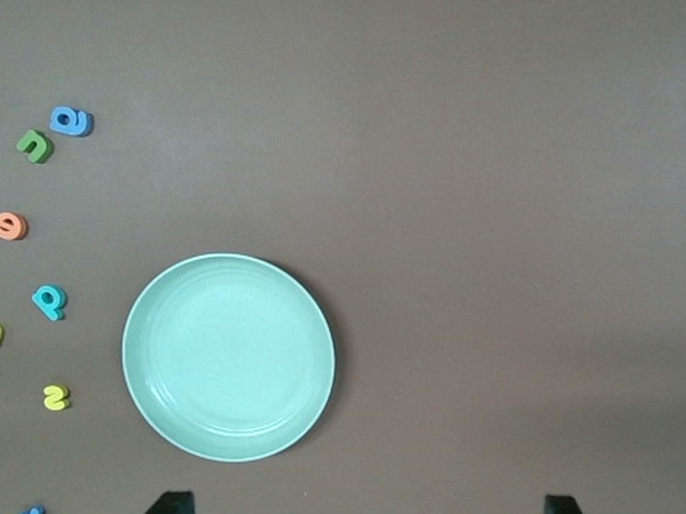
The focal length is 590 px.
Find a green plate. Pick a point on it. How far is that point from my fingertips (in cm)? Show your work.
Where the fingertips would meet: at (375, 508), depth ≈ 16.4 cm
Green plate: at (227, 355), depth ≈ 57.0 cm
Forward = object depth − fingertip depth = 57.0 − 16.4 = 40.6 cm
Right of the fingertips ≈ -16.9 cm
Down from the fingertips ≈ 0.1 cm
Straight-line distance = √(forward² + right² + down²) = √(40.6² + (-16.9)² + 0.1²) = 44.0 cm
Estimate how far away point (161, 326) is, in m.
0.56
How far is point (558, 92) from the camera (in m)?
0.54
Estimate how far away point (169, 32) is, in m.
0.54
